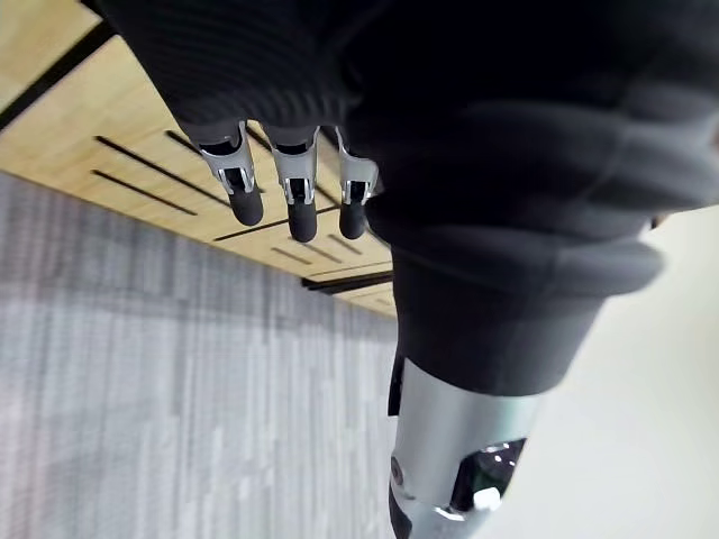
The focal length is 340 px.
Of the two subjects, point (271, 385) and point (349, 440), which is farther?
point (349, 440)

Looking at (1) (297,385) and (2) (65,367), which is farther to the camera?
(1) (297,385)

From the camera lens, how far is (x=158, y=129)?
0.464 meters

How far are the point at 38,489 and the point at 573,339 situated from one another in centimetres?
82.7

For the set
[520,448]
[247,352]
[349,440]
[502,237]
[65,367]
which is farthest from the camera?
[349,440]

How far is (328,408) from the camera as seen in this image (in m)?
1.358

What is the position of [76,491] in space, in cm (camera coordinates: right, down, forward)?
(-51.7, 37.4, 59.9)

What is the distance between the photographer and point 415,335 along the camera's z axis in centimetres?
6.9

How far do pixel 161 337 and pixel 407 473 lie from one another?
0.863 meters

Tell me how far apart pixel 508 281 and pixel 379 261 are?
1.064 meters

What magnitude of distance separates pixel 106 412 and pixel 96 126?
20.86 inches

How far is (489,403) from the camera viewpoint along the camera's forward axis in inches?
2.58

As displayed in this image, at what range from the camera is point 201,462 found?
2.738ft

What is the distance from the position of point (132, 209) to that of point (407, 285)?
0.831 metres

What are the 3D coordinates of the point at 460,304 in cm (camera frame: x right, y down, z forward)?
(1.6, 0.4, 6.0)

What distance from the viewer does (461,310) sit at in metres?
0.060

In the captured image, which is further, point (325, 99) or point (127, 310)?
point (127, 310)

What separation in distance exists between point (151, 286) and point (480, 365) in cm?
88.0

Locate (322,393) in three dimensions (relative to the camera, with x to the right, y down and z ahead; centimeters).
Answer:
(-17.6, 44.4, 133.6)

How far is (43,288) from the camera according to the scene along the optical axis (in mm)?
597

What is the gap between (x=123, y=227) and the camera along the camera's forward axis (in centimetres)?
73.6

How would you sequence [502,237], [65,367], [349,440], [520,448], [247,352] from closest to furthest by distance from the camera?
[502,237] < [520,448] < [65,367] < [247,352] < [349,440]

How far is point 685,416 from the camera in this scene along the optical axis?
3.891ft
